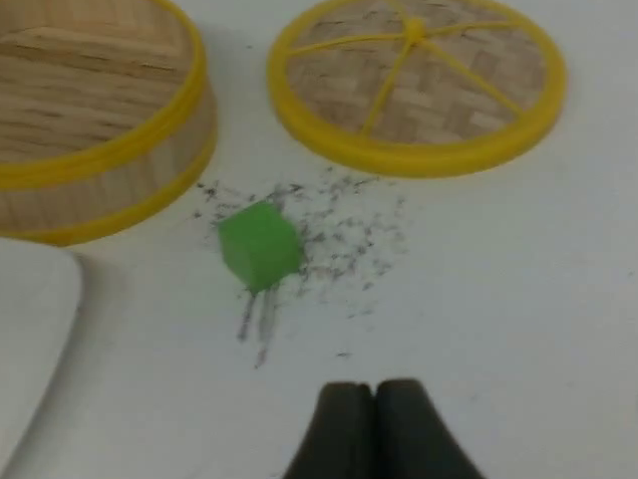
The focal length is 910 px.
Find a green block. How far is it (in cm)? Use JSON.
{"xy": [262, 249], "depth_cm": 52.0}
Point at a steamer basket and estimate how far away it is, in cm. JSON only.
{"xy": [39, 103], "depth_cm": 62.6}
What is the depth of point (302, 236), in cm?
57.5
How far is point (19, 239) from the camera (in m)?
0.561
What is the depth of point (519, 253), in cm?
56.1
